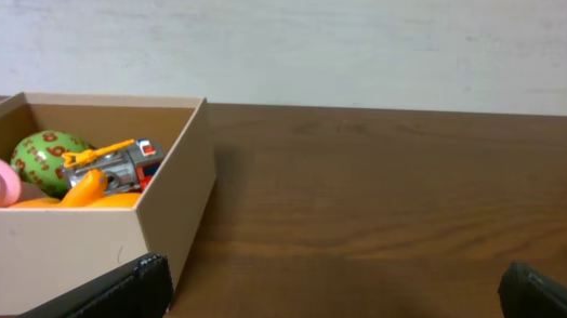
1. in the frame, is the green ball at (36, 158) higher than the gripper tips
Yes.
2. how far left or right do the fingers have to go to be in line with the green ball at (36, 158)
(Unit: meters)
To line the gripper up with the green ball at (36, 158), it needs to move 0.278m left.
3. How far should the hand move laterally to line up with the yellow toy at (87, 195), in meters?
Compared with the fingertips, the yellow toy at (87, 195) sits off to the side by 0.197m left.
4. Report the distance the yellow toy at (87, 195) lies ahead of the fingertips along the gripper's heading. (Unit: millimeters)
To be level with the yellow toy at (87, 195), the gripper must still advance 168mm.
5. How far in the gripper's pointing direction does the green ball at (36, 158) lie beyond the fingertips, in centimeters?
The forward distance from the fingertips along the gripper's pointing direction to the green ball at (36, 158) is 22.0cm.
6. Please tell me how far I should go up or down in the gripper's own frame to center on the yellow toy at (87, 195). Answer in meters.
The up/down offset of the yellow toy at (87, 195) from the tool axis, in the gripper's own frame, is 0.072m down.
